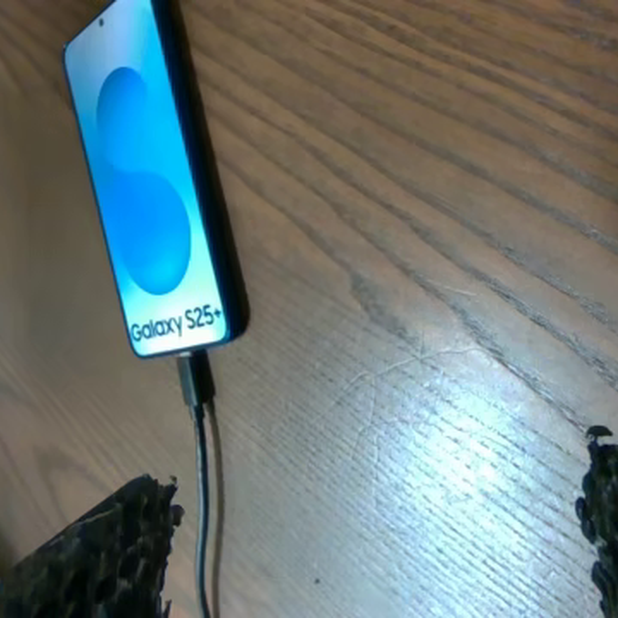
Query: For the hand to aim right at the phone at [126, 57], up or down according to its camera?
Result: up
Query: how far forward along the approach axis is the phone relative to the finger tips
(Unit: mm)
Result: 190
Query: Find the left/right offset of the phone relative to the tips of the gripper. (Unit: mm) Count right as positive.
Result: -100
